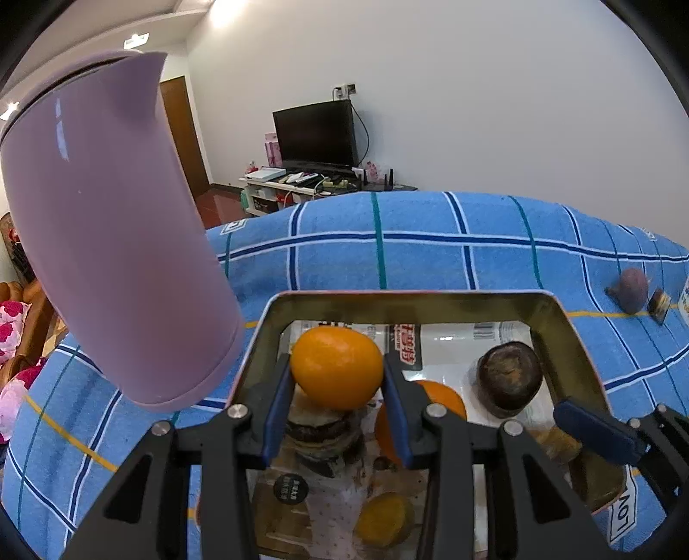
Need depth of the dark round fruit at 510,379 from the camera. (Unit: cm) Just the number. 12.2
how far away is the tall purple jug at 112,249 from pixel 486,396
(Unit: cm) Just the number. 21.9
Tell me the distance from the viewpoint to pixel 352,427. (Unit: cm) Just the number. 11.0
Which of the open gold-lined tin at 414,297 and the tall purple jug at 112,249 is at the greater distance from the camera? open gold-lined tin
Distance from camera to pixel 486,396: does it exceed 6 centimetres? Reply YES or NO. YES
Do you think the small yellow fruit at 381,519 or pixel 244,348 is closer to the camera? small yellow fruit at 381,519
What's the camera-distance offset of pixel 218,85 beyond pixel 309,184? (Unit: cm) Just the number. 57.0
How far would I have to move to get from the small yellow fruit at 381,519 to the open gold-lined tin at 414,297 in a straight line? (Unit: cm) Just the number. 12.7
